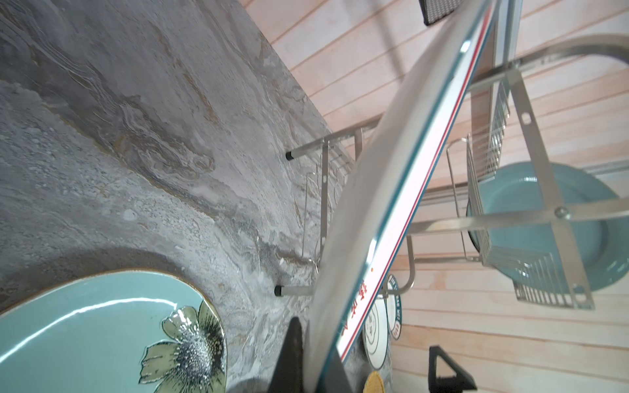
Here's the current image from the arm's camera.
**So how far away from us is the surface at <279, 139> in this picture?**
40.8 cm.

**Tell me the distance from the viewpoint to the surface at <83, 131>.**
18.6 cm.

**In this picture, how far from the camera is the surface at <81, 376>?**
15.9 cm.

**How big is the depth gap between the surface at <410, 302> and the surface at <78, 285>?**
68.3 cm.

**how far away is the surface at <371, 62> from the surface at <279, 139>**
26.9 cm.

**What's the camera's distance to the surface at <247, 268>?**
30.4 cm.

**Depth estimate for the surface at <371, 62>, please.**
47.9 cm.

